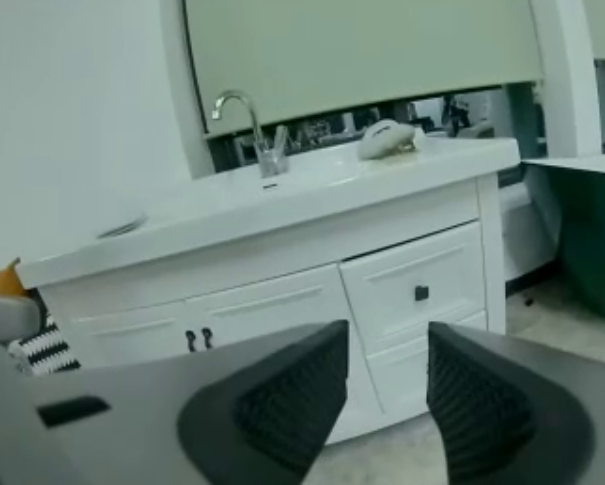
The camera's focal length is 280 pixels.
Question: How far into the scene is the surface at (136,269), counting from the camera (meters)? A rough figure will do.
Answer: Somewhere near 0.52 m.

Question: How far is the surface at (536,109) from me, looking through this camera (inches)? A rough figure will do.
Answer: 48 in, roughly.

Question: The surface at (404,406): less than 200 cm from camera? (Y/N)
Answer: Y

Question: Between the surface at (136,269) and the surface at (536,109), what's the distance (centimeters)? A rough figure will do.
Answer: Straight line: 202 cm.

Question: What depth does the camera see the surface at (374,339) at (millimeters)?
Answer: The camera is 583 mm from the surface at (374,339).

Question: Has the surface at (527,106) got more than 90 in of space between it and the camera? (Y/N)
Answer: N

